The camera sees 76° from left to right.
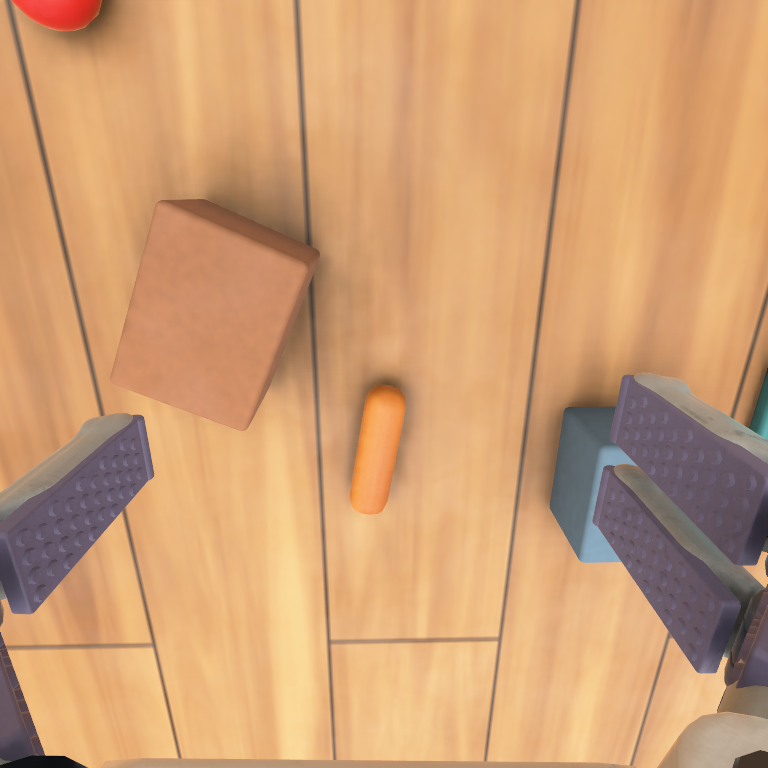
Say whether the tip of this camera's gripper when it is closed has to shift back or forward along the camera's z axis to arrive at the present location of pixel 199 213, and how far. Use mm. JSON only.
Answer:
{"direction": "forward", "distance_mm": 62}

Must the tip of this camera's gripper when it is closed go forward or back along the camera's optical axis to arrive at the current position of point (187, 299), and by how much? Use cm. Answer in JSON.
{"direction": "forward", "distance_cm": 6.7}

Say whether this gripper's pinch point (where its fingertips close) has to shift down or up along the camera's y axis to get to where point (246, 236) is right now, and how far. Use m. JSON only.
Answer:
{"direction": "up", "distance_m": 0.075}

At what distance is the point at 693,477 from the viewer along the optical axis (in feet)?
0.307

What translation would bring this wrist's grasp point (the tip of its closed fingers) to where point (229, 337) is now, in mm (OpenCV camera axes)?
(-63, -36, 73)

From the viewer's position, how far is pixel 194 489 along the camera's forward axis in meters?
0.291

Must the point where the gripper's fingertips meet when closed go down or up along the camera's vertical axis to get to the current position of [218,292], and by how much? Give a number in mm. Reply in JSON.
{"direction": "up", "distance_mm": 54}

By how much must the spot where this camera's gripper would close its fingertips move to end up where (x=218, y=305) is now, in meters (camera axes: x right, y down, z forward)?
(-0.066, -0.049, 0.068)

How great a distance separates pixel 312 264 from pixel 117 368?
0.094 meters

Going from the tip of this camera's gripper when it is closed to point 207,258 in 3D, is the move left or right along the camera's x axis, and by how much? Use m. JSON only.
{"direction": "left", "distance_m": 0.068}

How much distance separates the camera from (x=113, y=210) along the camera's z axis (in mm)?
234

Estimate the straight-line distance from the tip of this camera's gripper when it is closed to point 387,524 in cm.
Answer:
18.8

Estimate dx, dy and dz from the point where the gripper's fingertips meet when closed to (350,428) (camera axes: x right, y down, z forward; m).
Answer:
(-0.018, 0.009, 0.150)

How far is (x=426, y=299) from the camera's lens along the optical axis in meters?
0.253

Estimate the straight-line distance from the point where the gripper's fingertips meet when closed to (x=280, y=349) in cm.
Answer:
11.1

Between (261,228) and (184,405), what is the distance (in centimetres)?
8.7

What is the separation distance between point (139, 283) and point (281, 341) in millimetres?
60

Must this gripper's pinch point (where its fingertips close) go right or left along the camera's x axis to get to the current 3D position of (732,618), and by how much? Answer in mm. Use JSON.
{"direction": "right", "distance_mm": 64}

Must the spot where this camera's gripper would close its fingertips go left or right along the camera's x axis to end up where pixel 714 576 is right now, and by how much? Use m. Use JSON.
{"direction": "right", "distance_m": 0.064}

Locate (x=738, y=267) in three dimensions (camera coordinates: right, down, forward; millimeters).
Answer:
(183, -60, 251)
